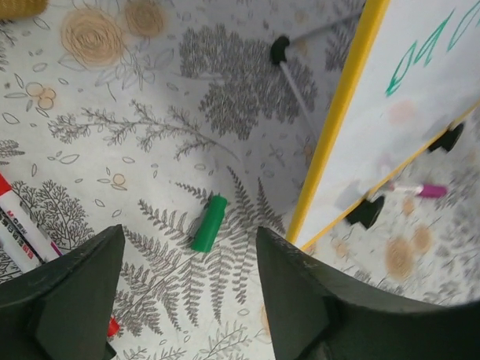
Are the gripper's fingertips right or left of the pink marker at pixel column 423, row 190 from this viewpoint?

left

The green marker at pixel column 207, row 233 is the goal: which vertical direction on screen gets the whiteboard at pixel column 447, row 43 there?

down

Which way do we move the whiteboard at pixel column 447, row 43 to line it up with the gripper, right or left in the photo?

left

